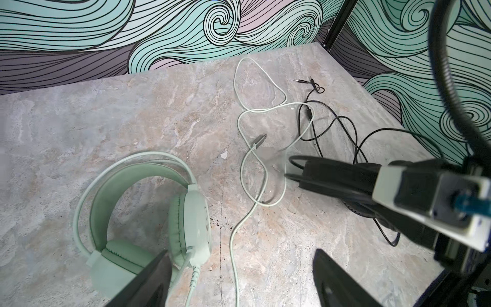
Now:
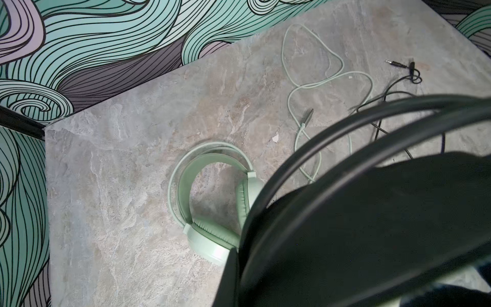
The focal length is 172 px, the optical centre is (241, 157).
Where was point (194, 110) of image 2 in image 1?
[135, 119]
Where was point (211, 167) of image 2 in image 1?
[147, 181]
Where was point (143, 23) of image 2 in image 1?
[82, 17]
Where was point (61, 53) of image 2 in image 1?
out of view
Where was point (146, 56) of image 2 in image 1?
[81, 54]
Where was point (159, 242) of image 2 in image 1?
[48, 287]
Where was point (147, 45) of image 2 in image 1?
[84, 42]
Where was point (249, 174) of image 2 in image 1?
[190, 187]
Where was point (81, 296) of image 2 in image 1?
out of view
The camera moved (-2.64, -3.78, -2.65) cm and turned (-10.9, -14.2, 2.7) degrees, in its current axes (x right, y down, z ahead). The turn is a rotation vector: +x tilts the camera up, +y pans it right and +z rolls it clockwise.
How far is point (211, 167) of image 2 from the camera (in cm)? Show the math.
In image 1: (147, 181)
Lens distortion: small
Corrected for the turn = (147, 181) rotated by (10.9, 14.2, -2.7) degrees = (198, 150)
Disparity in y = 150 − 167 = -17 px
Pixels from centre = 150 − 157 = -7 px
Depth = (focal length × move down − pixels from centre × move ahead) ÷ disparity = (172 × (-3.78) − (-7) × (-2.65)) ÷ (-17) = (-650.16 − 18.55) ÷ (-17) = -668.71 ÷ (-17) = 39.3 cm
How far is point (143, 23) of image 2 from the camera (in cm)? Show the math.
In image 1: (82, 17)
Lens distortion: small, but non-square pixels can throw off triangulation
Estimated depth ≈ 40.6 cm
